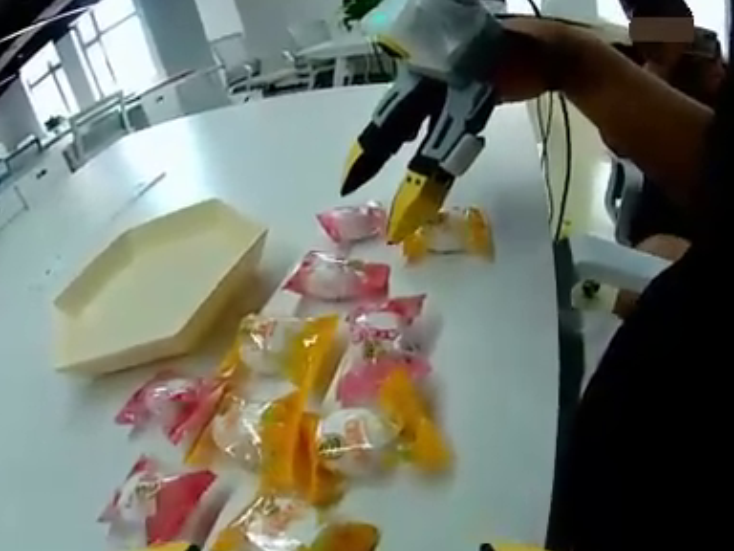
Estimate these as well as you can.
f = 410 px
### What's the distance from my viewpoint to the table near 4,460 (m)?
0.195 m

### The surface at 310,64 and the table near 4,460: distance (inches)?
106.2 in

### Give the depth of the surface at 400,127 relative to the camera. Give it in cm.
31.8 cm

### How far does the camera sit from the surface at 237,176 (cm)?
50.3 cm

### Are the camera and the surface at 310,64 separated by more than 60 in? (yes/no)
yes

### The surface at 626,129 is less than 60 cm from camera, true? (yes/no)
yes

